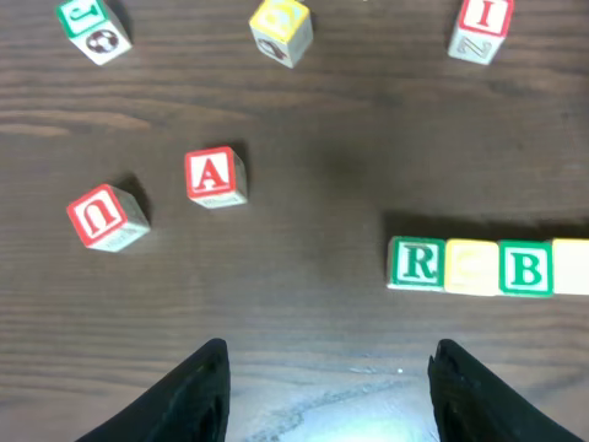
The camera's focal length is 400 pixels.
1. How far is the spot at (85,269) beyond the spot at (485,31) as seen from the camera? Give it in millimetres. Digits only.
41
